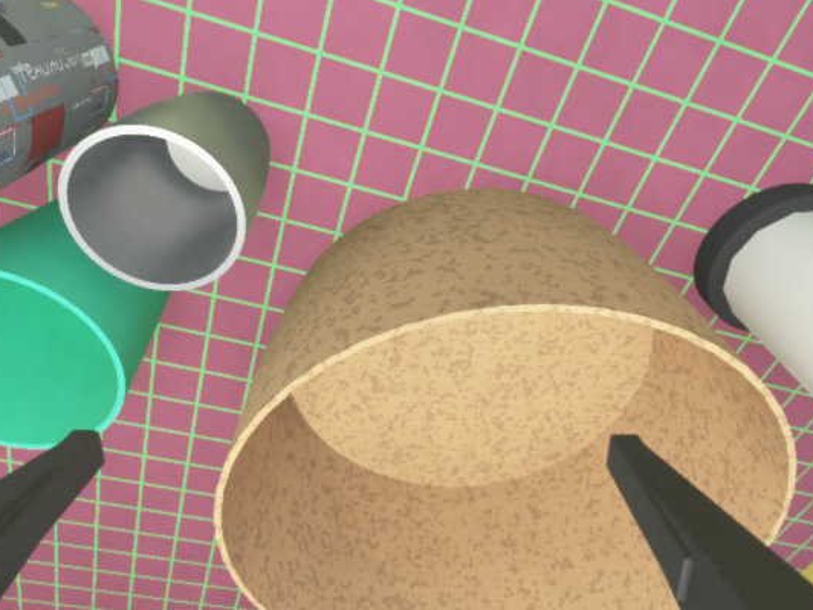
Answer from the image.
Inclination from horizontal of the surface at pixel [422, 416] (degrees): 0 degrees
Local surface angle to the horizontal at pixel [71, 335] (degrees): 84 degrees
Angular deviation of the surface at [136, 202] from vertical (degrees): 4 degrees
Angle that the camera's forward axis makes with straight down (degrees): 34 degrees
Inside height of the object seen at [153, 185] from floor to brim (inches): 3 inches
